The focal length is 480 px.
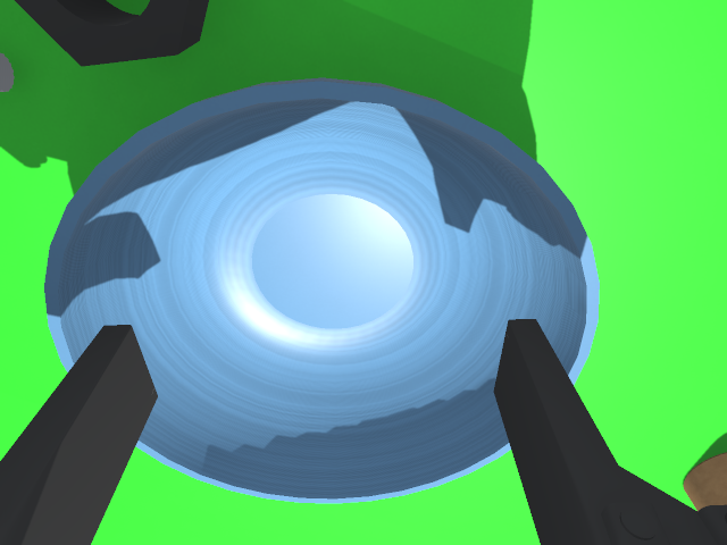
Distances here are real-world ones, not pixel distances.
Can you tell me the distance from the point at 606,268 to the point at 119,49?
0.161 meters

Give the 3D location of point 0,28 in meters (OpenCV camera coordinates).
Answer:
(-0.092, -0.062, 0.121)

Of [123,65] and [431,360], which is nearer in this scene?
[123,65]

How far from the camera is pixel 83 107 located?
13.2cm

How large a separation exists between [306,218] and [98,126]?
0.211 feet

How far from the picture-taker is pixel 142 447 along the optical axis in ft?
0.471

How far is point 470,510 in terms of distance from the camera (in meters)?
0.257

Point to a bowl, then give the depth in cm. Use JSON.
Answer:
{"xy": [322, 285], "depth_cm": 16.4}

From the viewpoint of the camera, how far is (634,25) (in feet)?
0.410

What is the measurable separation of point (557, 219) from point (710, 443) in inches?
7.74

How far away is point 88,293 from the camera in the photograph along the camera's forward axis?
12.4 cm

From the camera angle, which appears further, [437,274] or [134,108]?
[437,274]

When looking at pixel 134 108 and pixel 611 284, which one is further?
pixel 611 284

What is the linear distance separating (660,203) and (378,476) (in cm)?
13.2

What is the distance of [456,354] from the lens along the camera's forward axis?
16.8 cm

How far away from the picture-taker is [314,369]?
0.180m

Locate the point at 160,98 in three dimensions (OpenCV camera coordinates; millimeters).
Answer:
(-56, -48, 132)

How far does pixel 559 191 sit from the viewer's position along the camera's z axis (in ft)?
0.328
